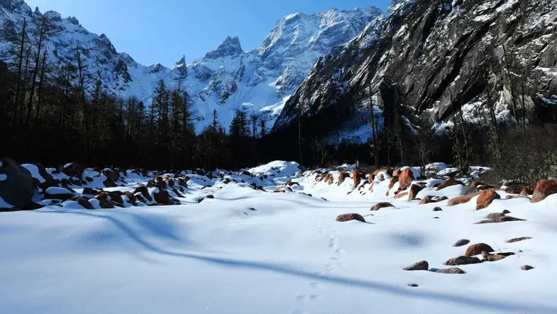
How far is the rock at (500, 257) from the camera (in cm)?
315.0
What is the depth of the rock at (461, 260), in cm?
318.4
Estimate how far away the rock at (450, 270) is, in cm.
294.7
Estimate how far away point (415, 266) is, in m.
3.150
